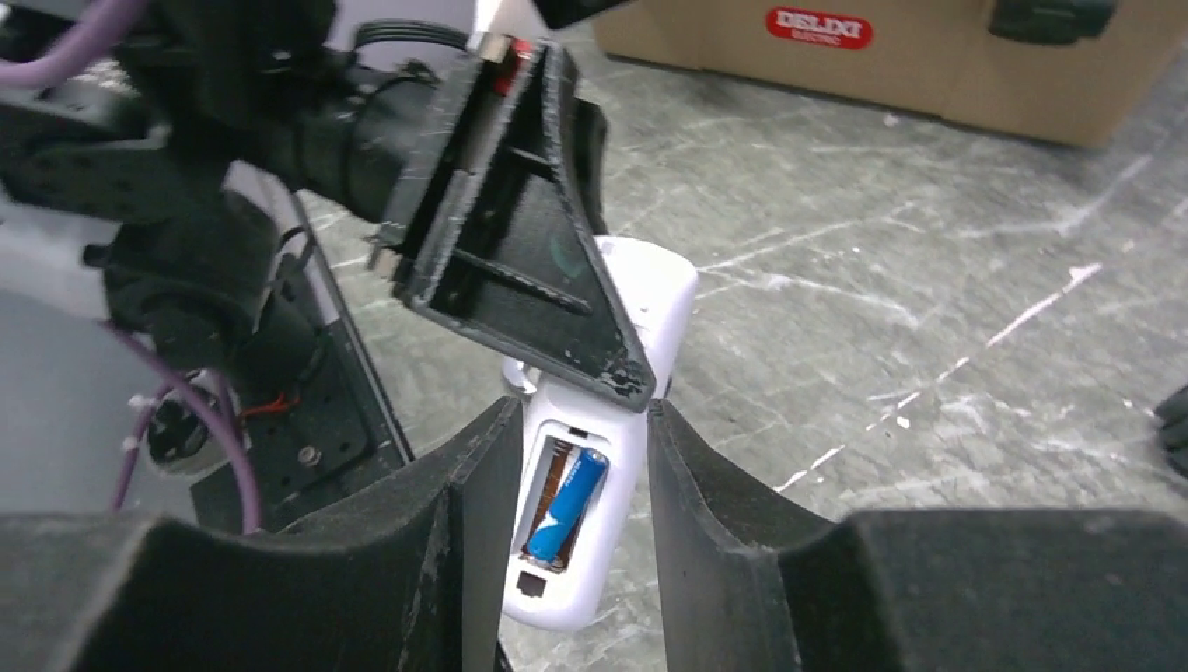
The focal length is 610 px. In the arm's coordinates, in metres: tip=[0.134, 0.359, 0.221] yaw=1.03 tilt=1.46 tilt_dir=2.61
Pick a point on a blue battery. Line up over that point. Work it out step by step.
Blue battery: at (570, 500)
Where the gripper would land: (621, 503)
Gap right in the image ~ -0.016 m
Gap up in the image ~ 0.000 m
Image right, in the arm's axes = (cos(yaw), sin(yaw)) = (cos(1.03), sin(1.03)) = (0.515, 0.857)
Image up, in the arm's axes = (-sin(yaw), cos(yaw)) = (-0.857, 0.515)
Move = gap right * image right + gap up * image up = -0.016 * (0.515, 0.857) + 0.000 * (-0.857, 0.515) = (-0.008, -0.014) m
New position = tip + move = (0.134, 0.359) + (-0.008, -0.014) = (0.126, 0.345) m
Length of the move = sqrt((-0.008)**2 + (-0.014)**2) = 0.016 m
Lined up before the move (within 0.02 m)? 0.016 < 0.02, so yes
